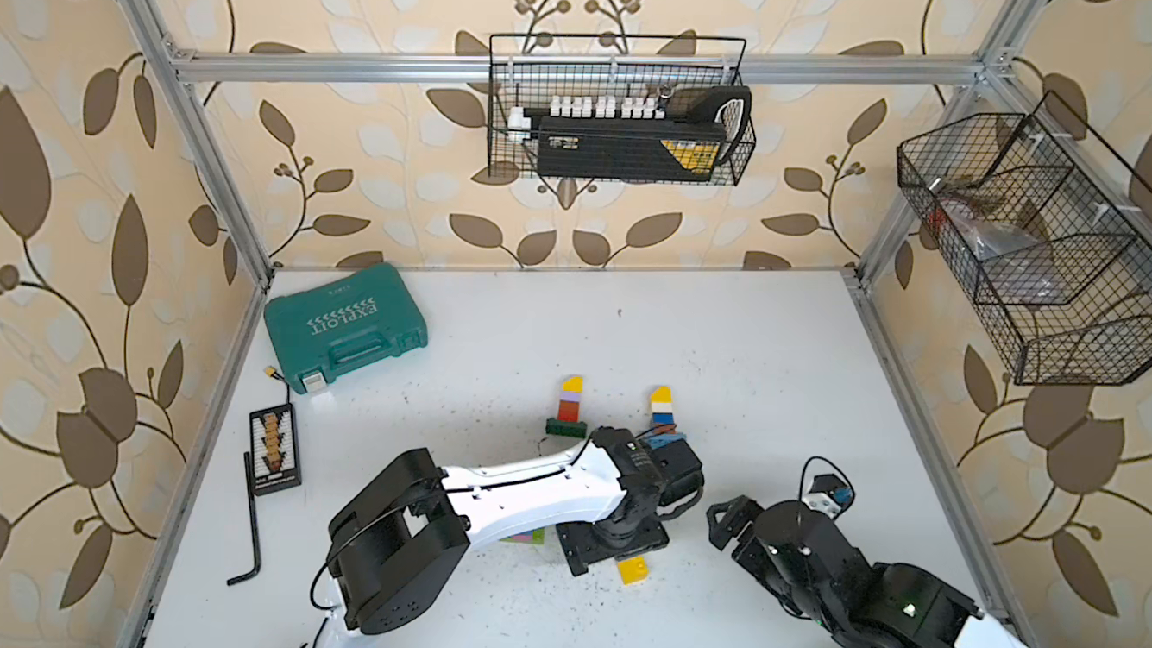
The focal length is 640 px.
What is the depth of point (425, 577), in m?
0.467
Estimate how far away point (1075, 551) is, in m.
0.803
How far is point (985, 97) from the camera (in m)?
0.921
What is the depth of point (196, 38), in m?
0.919
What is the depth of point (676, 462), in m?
0.678
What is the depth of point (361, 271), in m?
1.179
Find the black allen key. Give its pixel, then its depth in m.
(248, 460), 0.959 m
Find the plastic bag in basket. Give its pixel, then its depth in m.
(987, 237), 0.742 m
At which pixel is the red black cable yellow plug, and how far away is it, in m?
(269, 370), 1.077 m
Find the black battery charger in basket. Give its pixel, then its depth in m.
(691, 134), 0.828 m
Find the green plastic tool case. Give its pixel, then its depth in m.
(319, 332), 1.071 m
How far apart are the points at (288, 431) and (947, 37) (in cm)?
113.4
